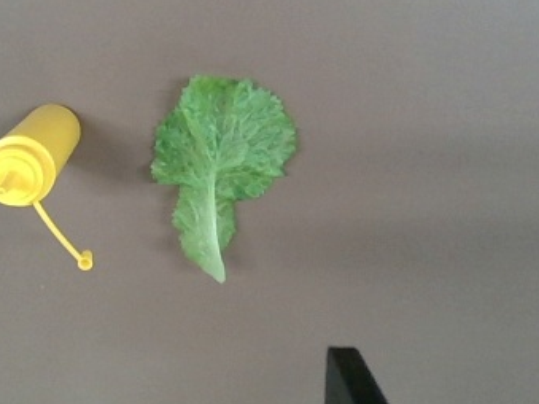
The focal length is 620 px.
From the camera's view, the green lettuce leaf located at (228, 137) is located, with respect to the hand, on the right.
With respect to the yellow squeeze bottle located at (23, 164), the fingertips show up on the right side of the frame.
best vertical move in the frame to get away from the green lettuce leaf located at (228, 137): down
